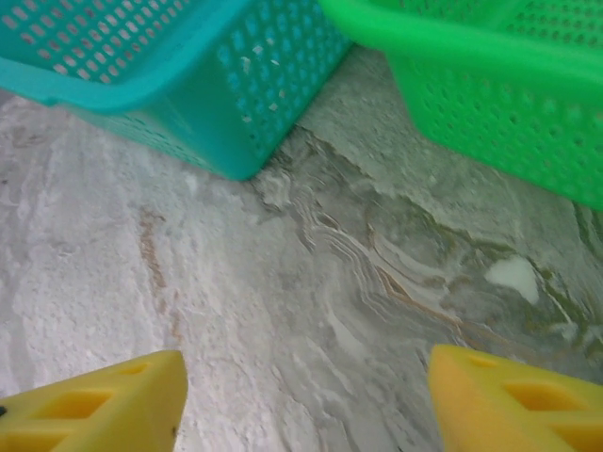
Which side should I shove the green basket @ (499, 79) from, left or right, so it slides out of the frame across the closer side edge? left
Tapping the teal basket @ (205, 82) on its left edge sends it which way, toward the centre or away from the centre of the image? toward the centre
